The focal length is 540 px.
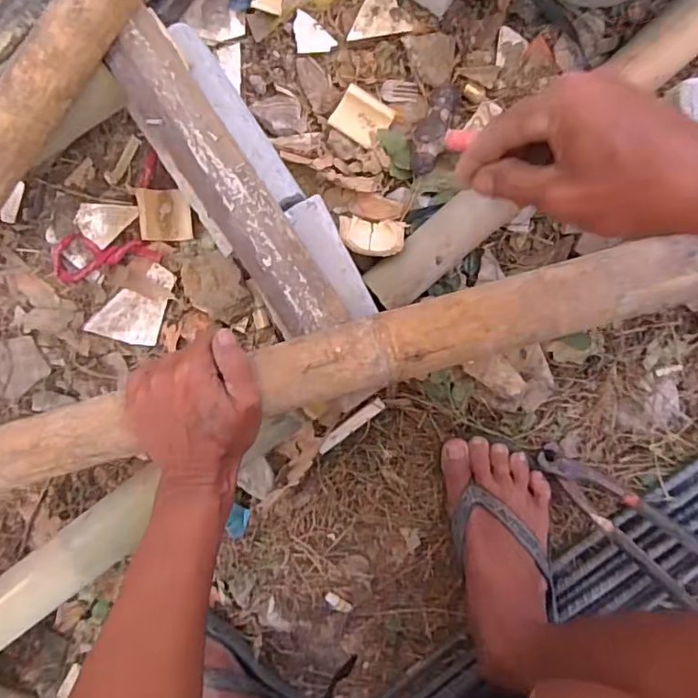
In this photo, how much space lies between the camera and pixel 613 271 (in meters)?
0.430

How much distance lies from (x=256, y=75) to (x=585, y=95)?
419mm

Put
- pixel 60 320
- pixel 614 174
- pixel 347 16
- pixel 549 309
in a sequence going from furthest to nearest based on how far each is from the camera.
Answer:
pixel 60 320 > pixel 347 16 > pixel 549 309 > pixel 614 174

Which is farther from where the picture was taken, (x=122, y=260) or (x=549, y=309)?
(x=122, y=260)

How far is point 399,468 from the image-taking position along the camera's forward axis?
1.967 feet

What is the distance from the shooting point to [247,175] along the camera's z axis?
457 millimetres

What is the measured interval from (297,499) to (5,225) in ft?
1.485

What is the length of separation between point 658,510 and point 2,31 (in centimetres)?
83.2

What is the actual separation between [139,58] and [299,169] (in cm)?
19.2

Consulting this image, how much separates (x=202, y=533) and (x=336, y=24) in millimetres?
514

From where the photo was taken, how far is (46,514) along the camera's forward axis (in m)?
0.636

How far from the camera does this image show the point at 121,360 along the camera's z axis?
61.8cm

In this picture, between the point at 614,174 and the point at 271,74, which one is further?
the point at 271,74

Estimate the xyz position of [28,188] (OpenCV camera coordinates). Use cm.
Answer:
(-36.2, -18.4, 59.4)

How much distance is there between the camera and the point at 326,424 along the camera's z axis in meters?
0.588

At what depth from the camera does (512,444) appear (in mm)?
585

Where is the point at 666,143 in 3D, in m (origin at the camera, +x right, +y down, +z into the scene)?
(0.144, -0.094, 0.239)

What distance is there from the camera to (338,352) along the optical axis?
0.450 meters

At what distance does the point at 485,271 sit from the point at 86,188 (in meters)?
0.453

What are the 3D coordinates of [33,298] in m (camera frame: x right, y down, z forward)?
(-0.363, -0.061, 0.614)

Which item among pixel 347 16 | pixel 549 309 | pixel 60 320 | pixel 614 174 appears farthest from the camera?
pixel 60 320

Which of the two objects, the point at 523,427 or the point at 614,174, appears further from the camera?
the point at 523,427

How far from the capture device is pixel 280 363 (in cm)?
46.1
